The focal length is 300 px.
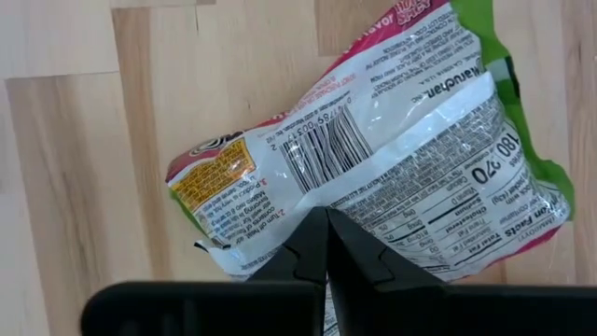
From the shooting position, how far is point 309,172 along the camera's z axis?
105mm

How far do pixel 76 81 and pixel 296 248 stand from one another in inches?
4.70

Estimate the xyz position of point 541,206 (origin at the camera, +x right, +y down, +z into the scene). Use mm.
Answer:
(84, 13, 103)

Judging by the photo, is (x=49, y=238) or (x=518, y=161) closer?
(x=518, y=161)

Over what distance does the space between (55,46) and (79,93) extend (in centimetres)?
2.1

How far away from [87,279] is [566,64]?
0.258 meters

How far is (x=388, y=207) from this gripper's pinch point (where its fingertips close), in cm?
2.2

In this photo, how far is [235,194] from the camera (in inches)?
4.17

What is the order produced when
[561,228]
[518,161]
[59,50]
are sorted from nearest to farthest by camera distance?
[518,161], [59,50], [561,228]

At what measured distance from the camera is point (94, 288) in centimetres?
13.0

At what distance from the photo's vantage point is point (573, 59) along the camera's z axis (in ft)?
0.526

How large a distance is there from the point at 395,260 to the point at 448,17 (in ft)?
0.290

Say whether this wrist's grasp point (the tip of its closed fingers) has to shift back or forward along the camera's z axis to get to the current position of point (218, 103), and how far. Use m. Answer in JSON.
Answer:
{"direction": "forward", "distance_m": 0.025}

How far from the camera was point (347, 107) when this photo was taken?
10.5 cm

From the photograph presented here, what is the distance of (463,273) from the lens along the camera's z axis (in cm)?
11.0

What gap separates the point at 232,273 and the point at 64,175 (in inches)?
3.29

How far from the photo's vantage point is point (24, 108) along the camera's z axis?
0.122m

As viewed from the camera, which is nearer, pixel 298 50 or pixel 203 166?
pixel 203 166

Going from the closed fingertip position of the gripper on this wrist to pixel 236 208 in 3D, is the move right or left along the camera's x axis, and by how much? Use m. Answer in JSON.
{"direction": "left", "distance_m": 0.033}

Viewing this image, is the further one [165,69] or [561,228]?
[561,228]

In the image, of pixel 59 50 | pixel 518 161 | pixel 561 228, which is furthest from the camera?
pixel 561 228

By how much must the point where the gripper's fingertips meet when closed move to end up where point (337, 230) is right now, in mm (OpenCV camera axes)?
(0, -1, -24)

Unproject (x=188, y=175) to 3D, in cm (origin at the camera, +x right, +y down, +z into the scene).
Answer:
(-4.0, 0.2, 10.8)

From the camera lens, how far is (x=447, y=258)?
0.108 metres

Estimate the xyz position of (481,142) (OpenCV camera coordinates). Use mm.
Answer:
(62, -9, 102)

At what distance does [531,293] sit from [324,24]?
0.133m

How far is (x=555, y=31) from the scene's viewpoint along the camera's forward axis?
15.8 centimetres
